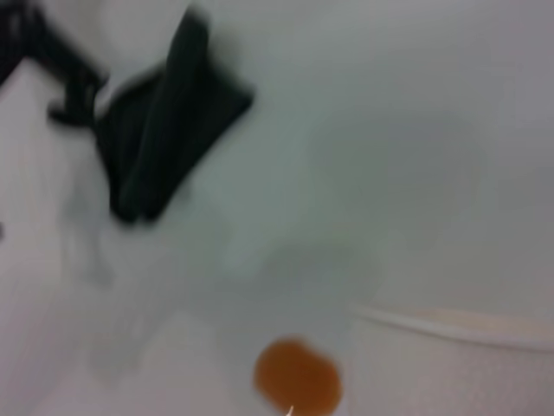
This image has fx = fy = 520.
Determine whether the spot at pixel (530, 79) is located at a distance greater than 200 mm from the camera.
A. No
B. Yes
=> B.
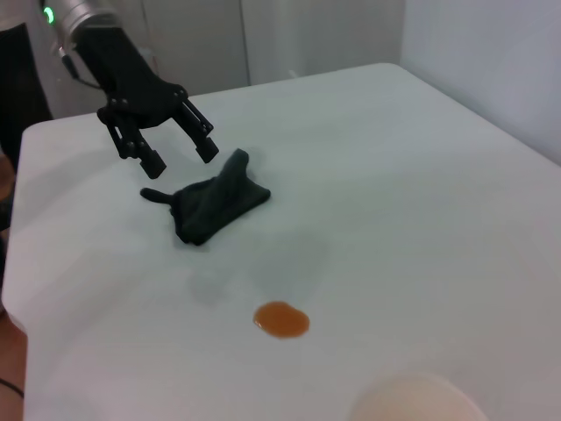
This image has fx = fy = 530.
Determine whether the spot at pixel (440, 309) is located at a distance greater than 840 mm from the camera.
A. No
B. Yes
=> A.
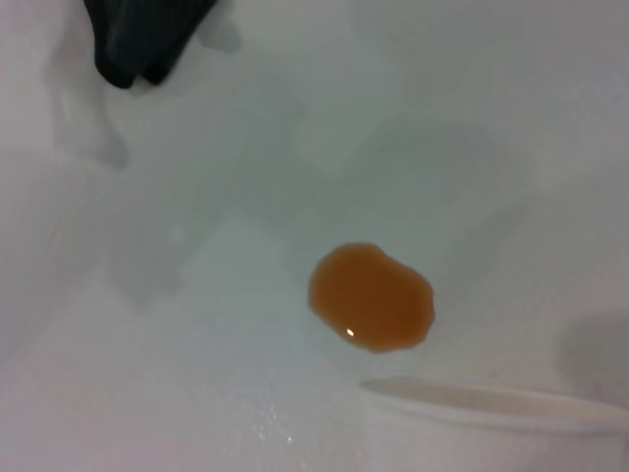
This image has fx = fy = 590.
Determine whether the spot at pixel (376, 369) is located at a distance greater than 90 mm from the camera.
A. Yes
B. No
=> A.
